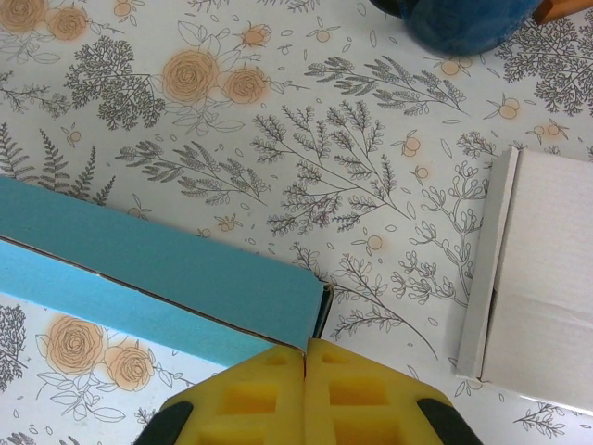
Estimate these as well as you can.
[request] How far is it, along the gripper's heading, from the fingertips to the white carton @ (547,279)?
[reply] 8.7 cm.
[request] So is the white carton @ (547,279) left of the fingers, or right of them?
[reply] Right.
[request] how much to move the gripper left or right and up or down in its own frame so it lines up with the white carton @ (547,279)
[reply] 13.0 cm right, then 3.5 cm down.
